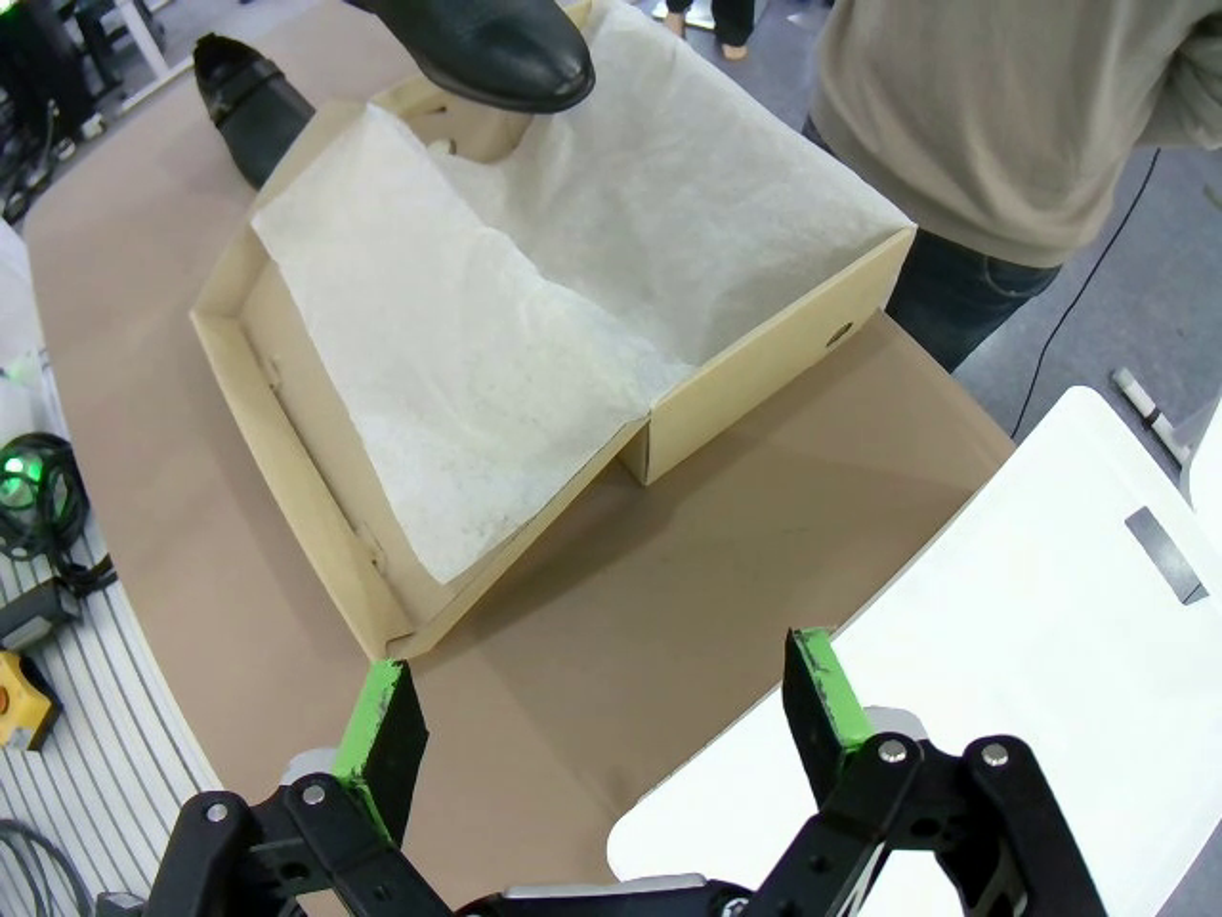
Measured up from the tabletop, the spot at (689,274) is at 3.3 centimeters.
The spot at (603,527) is 0.0 centimeters above the tabletop.
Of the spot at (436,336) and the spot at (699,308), the spot at (436,336) is higher.
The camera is 42.8 centimeters above the tabletop.
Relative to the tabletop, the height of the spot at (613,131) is 6.8 centimeters.
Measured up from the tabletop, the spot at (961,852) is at 32.3 centimeters.
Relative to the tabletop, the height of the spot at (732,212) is 7.8 centimeters.
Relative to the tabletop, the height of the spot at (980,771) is 33.2 centimeters.
